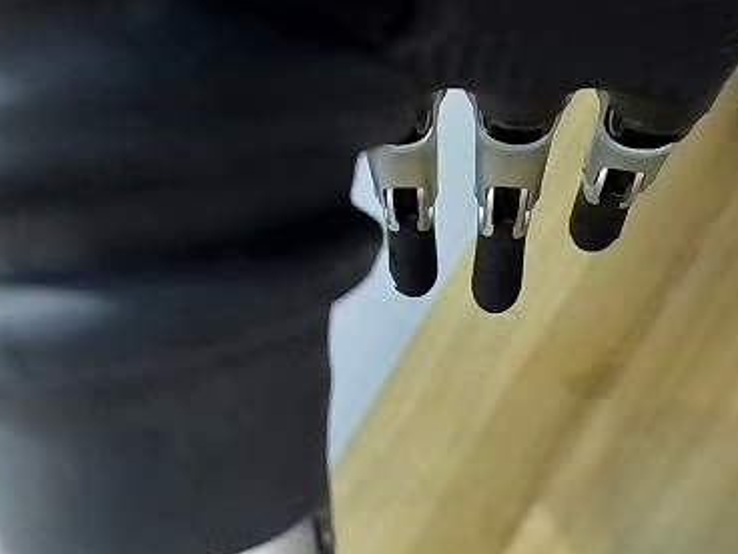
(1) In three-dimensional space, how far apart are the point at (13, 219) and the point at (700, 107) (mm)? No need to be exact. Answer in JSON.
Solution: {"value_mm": 85}
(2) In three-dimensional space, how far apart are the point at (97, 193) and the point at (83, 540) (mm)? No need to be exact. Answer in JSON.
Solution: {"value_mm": 32}
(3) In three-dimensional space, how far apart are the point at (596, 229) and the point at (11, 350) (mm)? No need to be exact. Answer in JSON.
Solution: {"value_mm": 128}
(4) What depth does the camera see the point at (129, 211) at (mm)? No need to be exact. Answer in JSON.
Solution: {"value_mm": 48}
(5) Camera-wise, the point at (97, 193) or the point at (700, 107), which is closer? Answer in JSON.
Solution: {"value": "point at (97, 193)"}
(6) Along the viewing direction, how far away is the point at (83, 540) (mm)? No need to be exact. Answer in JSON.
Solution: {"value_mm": 57}
